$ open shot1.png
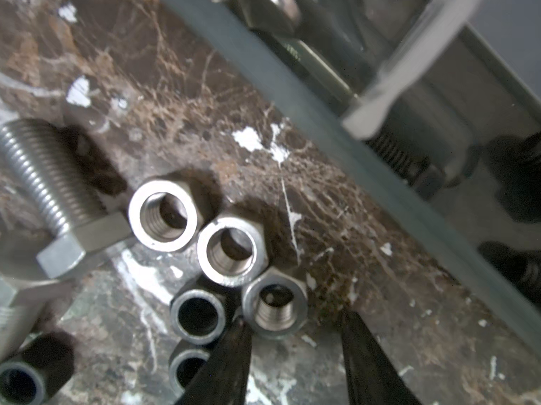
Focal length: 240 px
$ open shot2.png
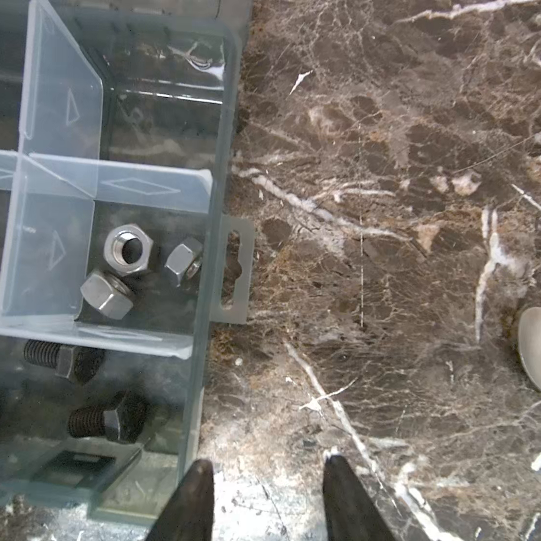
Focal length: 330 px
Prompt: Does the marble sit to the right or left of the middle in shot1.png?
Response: left

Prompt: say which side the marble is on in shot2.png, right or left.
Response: right

